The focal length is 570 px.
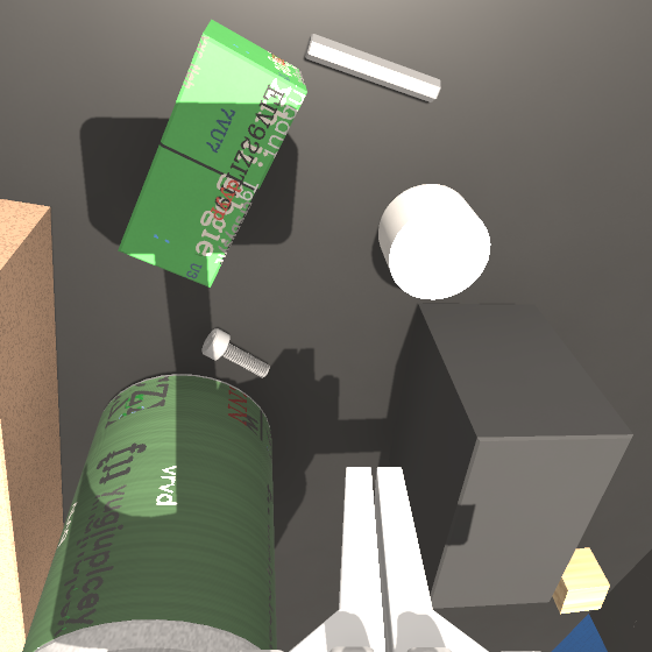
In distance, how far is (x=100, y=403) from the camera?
239mm

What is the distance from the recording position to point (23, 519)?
208 millimetres

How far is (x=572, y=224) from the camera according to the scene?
0.702 ft

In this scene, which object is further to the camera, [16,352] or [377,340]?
[377,340]

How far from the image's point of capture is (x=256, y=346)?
0.23 metres

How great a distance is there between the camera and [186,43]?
0.17m

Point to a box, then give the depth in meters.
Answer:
(500, 452), 0.168 meters

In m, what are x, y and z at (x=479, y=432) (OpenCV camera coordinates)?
(0.045, 0.031, 0.167)

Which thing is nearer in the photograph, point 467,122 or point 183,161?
point 183,161

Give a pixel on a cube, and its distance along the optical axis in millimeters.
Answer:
(581, 585), 315 millimeters

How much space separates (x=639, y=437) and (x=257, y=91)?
250 millimetres

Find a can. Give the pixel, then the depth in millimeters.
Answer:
[168, 529], 170 millimeters

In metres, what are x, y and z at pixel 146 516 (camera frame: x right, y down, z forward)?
(-0.054, 0.058, 0.173)

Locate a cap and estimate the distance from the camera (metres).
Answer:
(433,241), 0.188 metres

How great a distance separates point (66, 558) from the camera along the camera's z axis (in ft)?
0.56

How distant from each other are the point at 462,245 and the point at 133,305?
12.2cm

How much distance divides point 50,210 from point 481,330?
6.18 inches

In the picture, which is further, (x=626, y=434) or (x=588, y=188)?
(x=588, y=188)

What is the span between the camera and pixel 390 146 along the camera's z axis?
19.1cm

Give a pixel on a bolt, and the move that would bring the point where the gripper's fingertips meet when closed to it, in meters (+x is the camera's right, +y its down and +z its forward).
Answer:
(232,352), offset (-0.047, -0.028, 0.093)

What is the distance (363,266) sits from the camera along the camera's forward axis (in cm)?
21.5

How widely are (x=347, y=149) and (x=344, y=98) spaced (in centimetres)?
1.6
